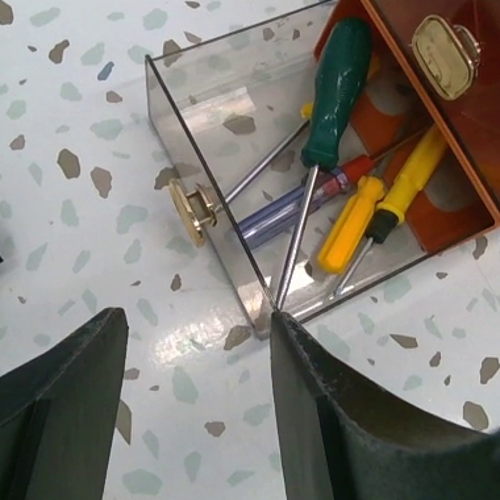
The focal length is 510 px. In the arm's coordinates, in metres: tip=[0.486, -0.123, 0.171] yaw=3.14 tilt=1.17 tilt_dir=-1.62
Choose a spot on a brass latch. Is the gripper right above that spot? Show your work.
Brass latch: pixel (444, 49)
Spot straight below the gripper: (180, 364)
Gap right in the picture ≈ 0.113 m
Gap up in the picture ≈ 0.131 m
Picture right, in the arm's axes = (cos(yaw), sin(yaw)) = (cos(3.14), sin(3.14)) = (-1.000, 0.002)
Picture up, in the arm's axes = (-sin(yaw), cos(yaw)) = (-0.002, -1.000)
Move = gap right × picture right + gap up × picture up = 0.113 × (-1.000, 0.002) + 0.131 × (-0.002, -1.000) = (-0.113, -0.131) m
Target = tip + move = (0.486, -0.123) + (-0.113, -0.131) = (0.373, -0.254) m
Length of the move = √((-0.113)² + (-0.131)²) = 0.173 m
Lined up (within 0.02 m)? 0.173 ≥ 0.02, so no
